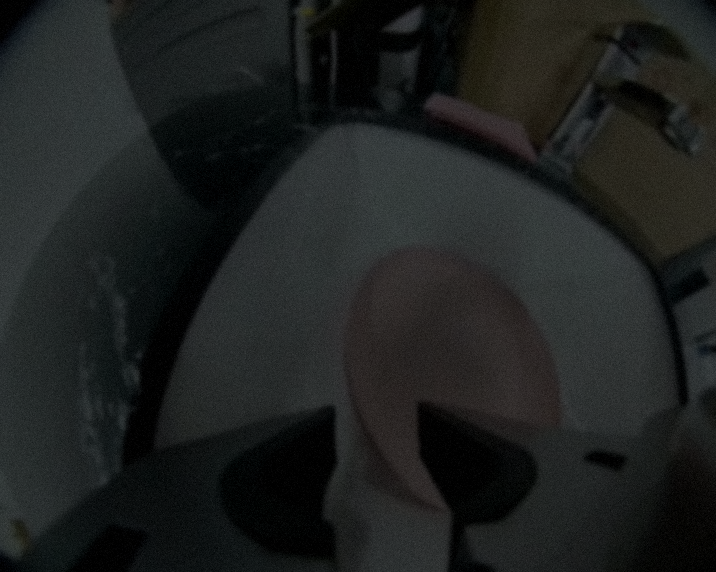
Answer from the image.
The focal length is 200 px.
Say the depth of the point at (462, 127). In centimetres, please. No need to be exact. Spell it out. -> thirteen centimetres
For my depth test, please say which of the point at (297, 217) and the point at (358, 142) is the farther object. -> the point at (358, 142)
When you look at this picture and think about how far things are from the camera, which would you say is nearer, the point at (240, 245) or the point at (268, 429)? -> the point at (268, 429)
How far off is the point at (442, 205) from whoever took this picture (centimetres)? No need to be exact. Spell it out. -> nineteen centimetres
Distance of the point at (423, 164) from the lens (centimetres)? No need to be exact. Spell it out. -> seventeen centimetres
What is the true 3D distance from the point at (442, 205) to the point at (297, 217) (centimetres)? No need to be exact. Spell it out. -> fifteen centimetres
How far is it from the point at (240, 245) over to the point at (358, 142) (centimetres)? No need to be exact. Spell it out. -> fifteen centimetres
